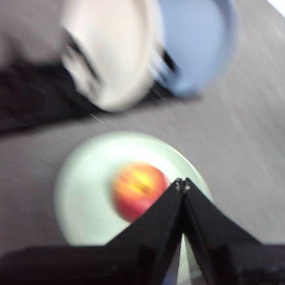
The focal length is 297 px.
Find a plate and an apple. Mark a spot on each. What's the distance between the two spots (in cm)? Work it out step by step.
Plate: pixel (82, 186), depth ≈ 39.8 cm
Apple: pixel (136, 190), depth ≈ 35.7 cm
Offset across the image ≈ 7.8 cm
Depth offset = 39.8 − 35.7 = 4.1 cm
Distance = √(offset across the image² + depth offset²) = √(7.8² + 4.1²) = 8.8 cm
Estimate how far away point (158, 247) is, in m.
0.078
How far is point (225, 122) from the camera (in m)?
0.585
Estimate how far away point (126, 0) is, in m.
0.452
